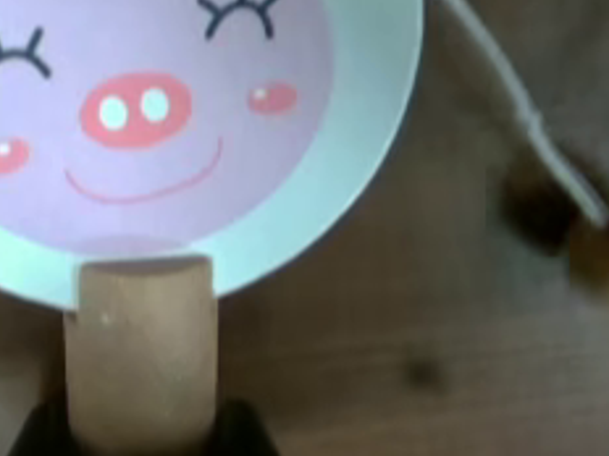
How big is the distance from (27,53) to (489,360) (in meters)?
0.068

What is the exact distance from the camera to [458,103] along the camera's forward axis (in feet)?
0.301

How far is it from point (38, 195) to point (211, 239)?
0.016 m

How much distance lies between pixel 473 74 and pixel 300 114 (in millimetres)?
24

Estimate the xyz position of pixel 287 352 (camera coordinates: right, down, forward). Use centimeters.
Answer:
(-0.2, 1.4, 10.1)

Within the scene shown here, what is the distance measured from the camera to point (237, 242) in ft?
0.260

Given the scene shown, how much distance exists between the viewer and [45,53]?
0.218 feet

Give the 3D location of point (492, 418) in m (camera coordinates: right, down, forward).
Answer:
(0.022, 0.023, 0.113)

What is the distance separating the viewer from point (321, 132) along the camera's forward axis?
0.077m

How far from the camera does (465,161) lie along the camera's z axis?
9.5 cm

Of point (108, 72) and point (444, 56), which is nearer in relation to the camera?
point (108, 72)

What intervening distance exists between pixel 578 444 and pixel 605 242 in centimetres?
3.4

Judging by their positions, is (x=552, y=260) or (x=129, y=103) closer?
(x=129, y=103)

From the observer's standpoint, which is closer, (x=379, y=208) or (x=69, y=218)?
(x=69, y=218)

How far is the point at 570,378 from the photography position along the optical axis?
0.113 metres

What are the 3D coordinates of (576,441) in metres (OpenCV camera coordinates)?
(0.033, 0.027, 0.118)

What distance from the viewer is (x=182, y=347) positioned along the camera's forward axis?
80 millimetres

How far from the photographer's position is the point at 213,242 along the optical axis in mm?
79

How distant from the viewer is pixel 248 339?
9.9 centimetres
